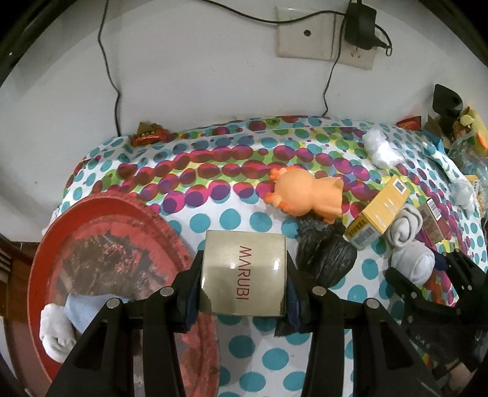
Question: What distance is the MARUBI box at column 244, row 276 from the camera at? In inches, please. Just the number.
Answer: 3.4

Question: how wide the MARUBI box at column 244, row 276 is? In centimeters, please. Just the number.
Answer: 4.2

